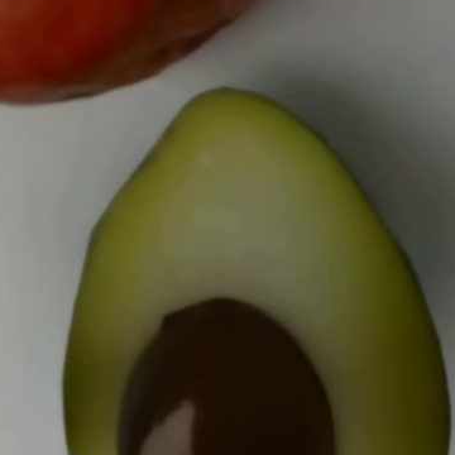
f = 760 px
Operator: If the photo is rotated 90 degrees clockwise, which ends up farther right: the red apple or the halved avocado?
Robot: The red apple
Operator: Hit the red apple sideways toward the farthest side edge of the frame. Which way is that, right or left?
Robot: Right
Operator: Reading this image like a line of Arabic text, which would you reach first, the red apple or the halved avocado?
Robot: The halved avocado
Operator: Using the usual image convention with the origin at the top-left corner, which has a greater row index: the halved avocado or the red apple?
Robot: The halved avocado
